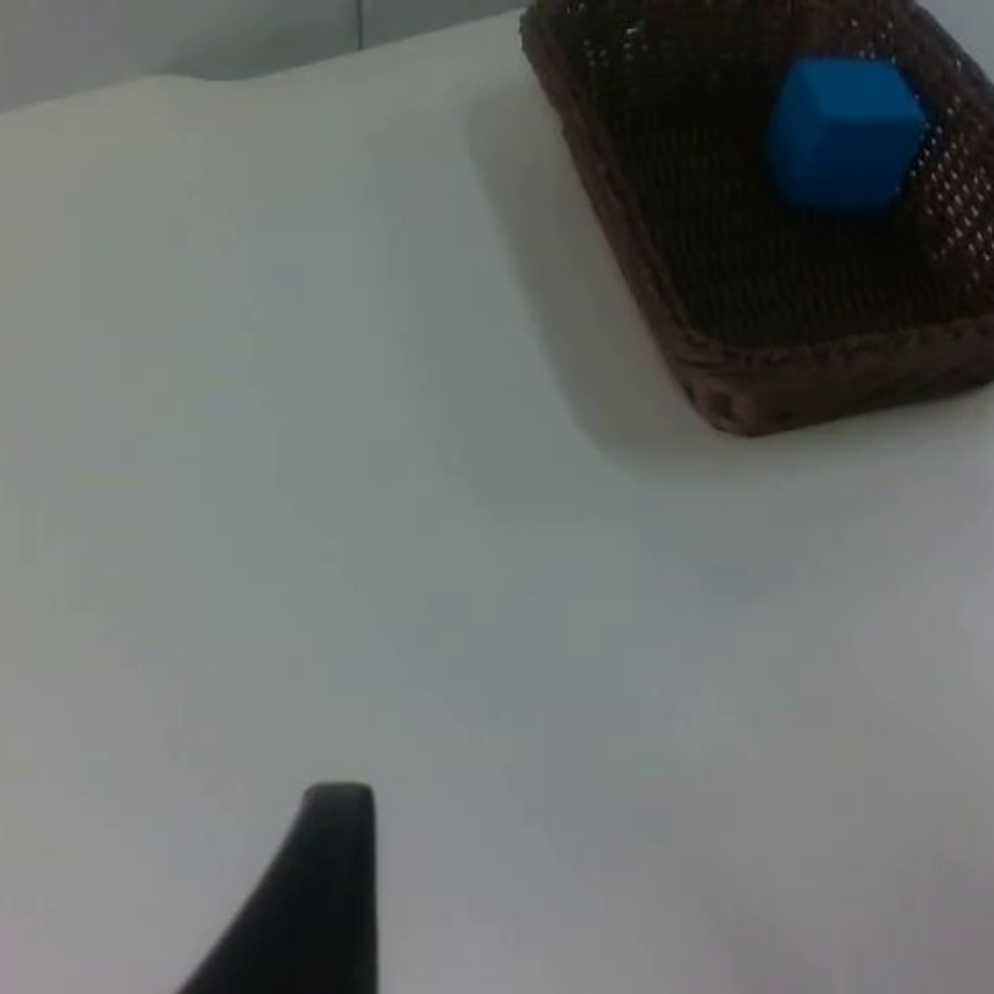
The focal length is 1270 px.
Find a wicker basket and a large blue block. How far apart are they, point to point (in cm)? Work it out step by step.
Wicker basket: at (620, 208), depth ~ 53.2 cm
Large blue block: at (839, 133), depth ~ 57.5 cm
Gap across the image ~ 11.5 cm
Depth gap = 57.5 - 53.2 = 4.3 cm
Total distance = sqrt(gap across the image**2 + depth gap**2) = sqrt(11.5**2 + 4.3**2) = 12.3 cm
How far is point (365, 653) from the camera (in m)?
0.472
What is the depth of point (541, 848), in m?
0.420
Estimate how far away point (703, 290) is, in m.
0.578
